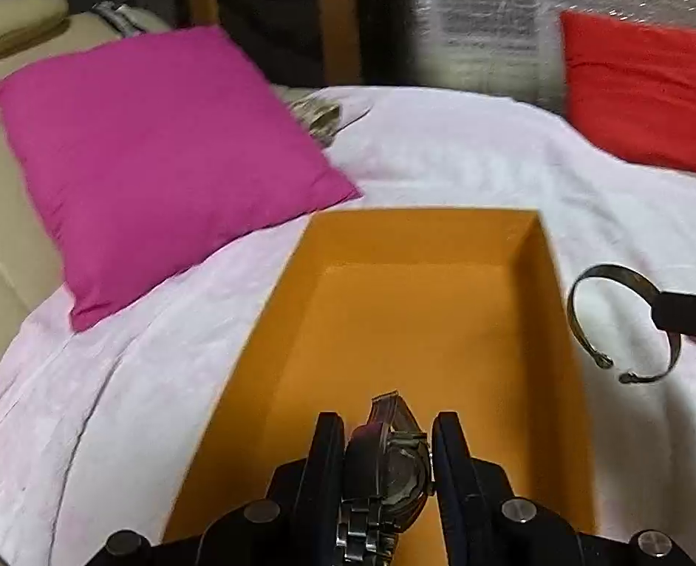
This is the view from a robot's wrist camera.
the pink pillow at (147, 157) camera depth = 45.5 cm
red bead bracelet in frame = Nope
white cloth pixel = (457, 149)
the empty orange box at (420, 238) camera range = 38.7 cm
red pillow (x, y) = (642, 90)
